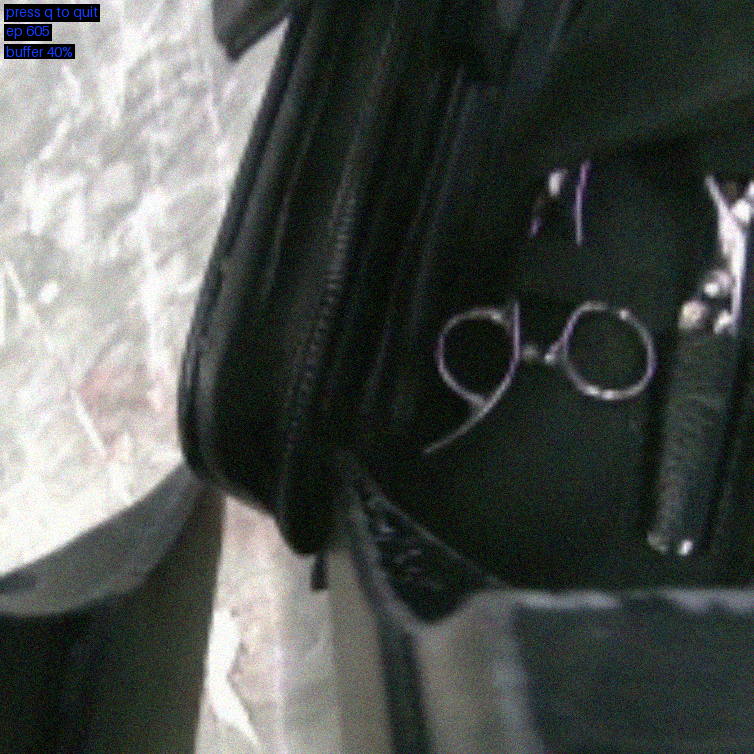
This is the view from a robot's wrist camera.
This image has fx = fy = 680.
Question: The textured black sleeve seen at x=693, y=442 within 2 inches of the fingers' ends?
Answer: no

